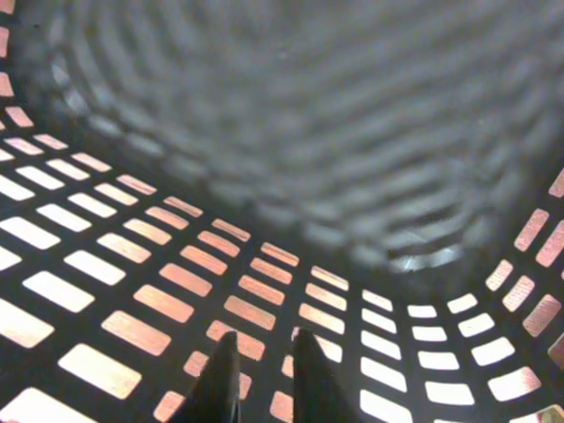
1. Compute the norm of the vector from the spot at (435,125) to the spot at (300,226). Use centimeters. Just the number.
11.0
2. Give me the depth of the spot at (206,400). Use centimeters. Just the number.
6.3
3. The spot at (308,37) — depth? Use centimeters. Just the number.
24.4
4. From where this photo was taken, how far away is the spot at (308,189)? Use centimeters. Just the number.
26.6
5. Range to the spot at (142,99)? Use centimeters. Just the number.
27.0
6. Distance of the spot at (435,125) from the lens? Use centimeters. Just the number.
24.4
